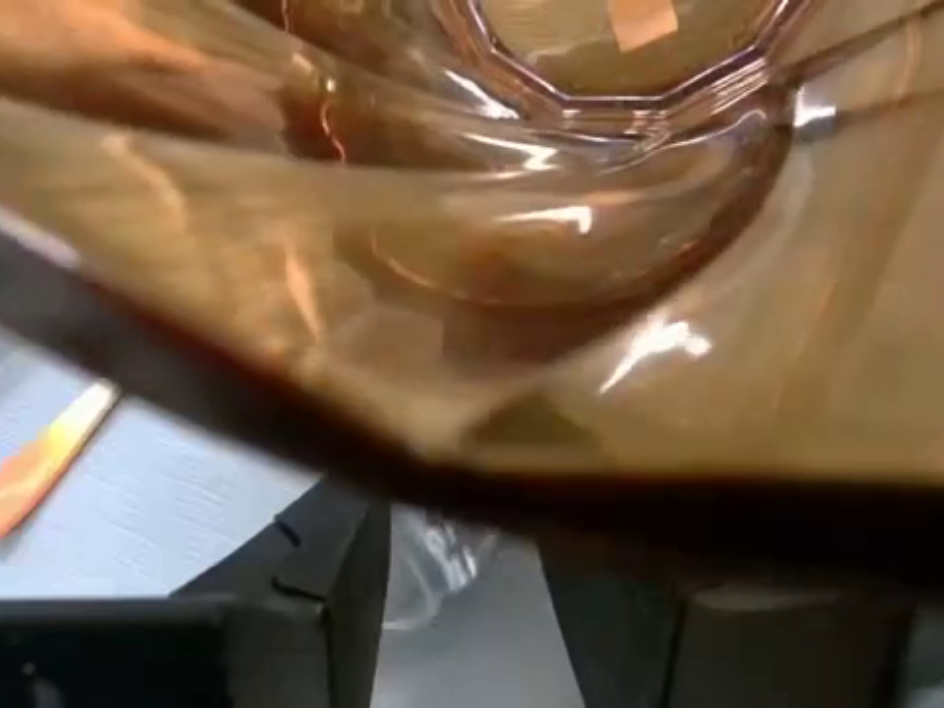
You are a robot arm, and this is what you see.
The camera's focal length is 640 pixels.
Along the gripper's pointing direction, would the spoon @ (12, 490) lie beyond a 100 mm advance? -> No.
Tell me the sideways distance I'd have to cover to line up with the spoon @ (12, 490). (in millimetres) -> Left: 117 mm.
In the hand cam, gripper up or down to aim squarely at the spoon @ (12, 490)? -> Down.
